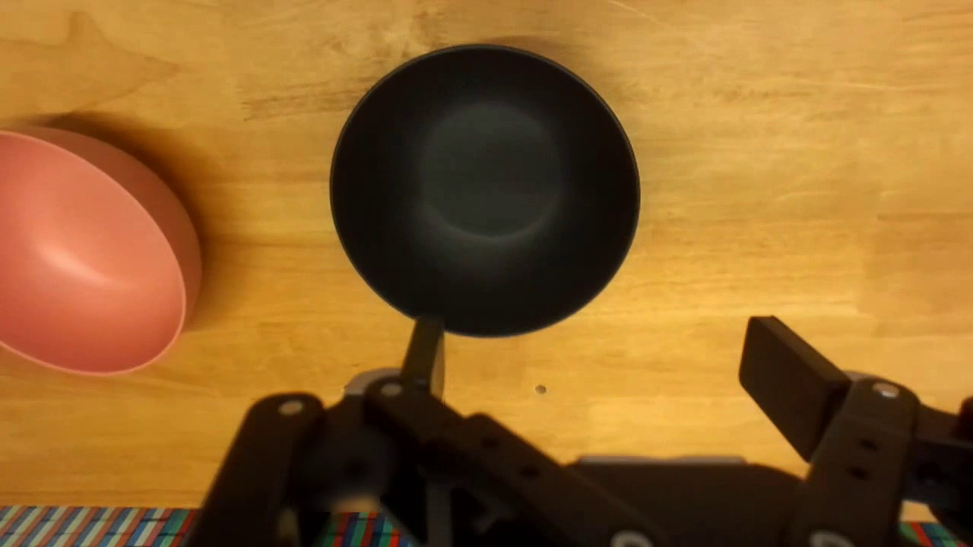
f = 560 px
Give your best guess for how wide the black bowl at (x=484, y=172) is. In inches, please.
6.8 inches

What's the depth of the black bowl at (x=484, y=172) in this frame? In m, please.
0.360 meters

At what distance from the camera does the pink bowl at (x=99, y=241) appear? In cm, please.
41.0 centimeters

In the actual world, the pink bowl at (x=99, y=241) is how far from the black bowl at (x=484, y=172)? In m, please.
0.291 meters

